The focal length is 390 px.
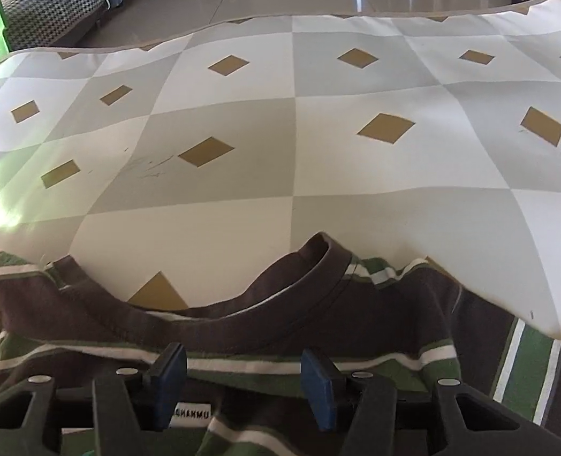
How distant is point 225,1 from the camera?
5.133ft

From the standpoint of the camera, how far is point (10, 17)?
902mm

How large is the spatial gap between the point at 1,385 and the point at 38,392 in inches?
7.13

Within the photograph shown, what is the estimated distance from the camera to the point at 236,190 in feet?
1.00

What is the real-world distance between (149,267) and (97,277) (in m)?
0.04

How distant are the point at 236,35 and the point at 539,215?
0.49 meters

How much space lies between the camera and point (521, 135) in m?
0.32

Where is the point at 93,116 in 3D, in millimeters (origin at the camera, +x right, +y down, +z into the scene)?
(-251, -158, 491)

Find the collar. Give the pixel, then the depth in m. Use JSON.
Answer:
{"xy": [293, 301], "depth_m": 0.196}

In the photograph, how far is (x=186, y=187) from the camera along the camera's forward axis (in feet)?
1.05

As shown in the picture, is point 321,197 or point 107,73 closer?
point 321,197

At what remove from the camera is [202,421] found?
0.562 feet

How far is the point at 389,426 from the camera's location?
0.07 metres

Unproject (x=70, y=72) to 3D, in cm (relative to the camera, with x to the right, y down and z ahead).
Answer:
(-36.4, -28.7, 60.3)

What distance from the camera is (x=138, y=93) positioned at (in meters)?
0.50

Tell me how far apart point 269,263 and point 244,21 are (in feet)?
1.70

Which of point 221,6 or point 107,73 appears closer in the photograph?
point 107,73
